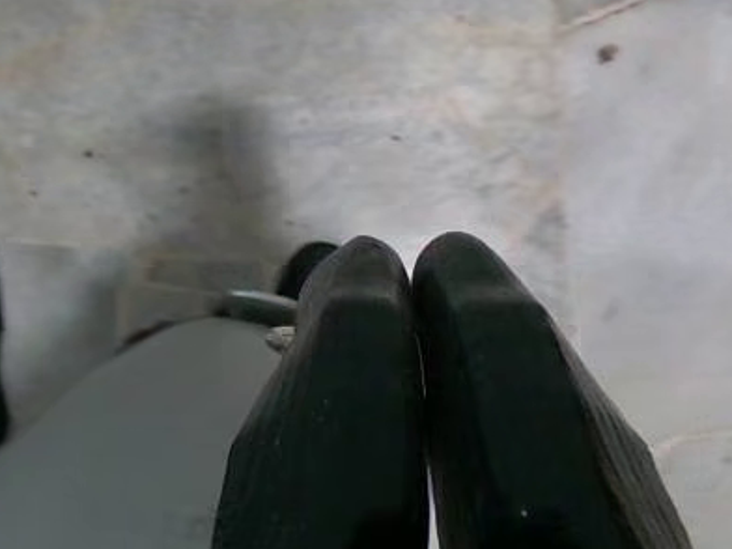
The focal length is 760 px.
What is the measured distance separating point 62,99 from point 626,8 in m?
0.498

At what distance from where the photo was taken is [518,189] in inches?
26.06

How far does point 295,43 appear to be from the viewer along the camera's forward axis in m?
0.646

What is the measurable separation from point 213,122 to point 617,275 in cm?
37.6

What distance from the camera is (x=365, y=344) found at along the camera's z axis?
70 millimetres

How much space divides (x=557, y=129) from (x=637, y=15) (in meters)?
0.121

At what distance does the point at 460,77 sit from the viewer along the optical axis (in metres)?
0.652

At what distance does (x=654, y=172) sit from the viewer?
0.665 meters

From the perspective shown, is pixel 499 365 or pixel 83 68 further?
pixel 83 68

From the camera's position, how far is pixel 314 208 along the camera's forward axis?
0.660 m

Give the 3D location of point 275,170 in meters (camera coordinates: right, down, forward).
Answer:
(-0.079, -0.090, 0.655)

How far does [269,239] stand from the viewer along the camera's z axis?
0.657 meters

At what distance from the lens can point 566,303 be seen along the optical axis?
2.196ft

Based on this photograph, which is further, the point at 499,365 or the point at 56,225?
the point at 56,225

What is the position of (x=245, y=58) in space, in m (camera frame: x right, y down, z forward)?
(-0.105, -0.188, 0.646)

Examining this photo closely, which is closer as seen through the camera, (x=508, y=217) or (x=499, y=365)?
(x=499, y=365)

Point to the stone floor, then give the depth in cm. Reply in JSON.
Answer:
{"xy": [211, 49], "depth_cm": 64.5}

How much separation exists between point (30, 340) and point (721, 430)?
2.002ft
